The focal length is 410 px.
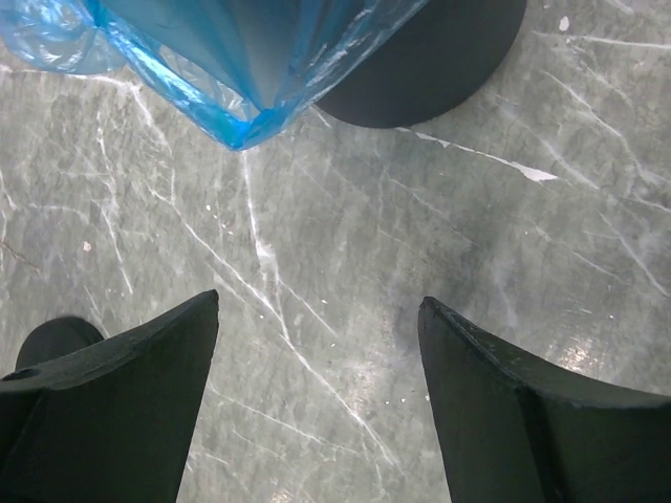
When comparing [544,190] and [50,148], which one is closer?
[544,190]

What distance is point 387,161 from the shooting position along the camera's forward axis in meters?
0.269

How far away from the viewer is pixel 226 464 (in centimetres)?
30.2

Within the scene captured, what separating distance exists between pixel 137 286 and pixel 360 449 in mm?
220

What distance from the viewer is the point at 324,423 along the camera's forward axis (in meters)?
0.276

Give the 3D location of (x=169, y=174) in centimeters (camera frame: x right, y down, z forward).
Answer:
(-13.5, -6.5, 33.5)

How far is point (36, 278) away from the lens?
38.8cm

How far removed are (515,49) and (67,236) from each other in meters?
0.393

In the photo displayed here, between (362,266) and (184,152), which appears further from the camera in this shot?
(184,152)

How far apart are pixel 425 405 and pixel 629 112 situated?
20.3 cm

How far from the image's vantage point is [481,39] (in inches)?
8.10

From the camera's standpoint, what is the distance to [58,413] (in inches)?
2.51

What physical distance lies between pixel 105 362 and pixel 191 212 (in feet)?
0.841

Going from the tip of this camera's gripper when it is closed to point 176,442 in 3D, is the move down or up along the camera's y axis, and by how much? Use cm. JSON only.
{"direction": "down", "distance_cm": 3.4}

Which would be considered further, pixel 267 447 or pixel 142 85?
pixel 142 85

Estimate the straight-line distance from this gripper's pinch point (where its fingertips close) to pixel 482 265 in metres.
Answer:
0.135

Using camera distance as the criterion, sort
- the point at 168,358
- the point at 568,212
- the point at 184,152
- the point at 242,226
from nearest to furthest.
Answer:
the point at 168,358 < the point at 568,212 < the point at 242,226 < the point at 184,152

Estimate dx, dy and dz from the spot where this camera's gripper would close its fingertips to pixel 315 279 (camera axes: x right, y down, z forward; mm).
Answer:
(-7, 0, 134)

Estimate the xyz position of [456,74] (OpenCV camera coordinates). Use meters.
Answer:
(0.067, -0.098, 0.222)

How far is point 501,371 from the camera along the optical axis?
0.263ft

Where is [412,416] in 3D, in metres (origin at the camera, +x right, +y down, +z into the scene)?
(0.049, 0.102, 0.256)

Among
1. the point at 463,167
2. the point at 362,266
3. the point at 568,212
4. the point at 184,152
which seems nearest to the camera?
the point at 568,212

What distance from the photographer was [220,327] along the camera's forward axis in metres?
0.310

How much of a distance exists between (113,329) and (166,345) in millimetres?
289

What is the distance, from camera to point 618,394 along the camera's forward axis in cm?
7.0

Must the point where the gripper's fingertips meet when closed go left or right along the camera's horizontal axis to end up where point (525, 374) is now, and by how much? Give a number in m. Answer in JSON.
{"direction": "right", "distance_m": 0.043}

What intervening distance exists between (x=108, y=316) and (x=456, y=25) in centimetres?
34.0
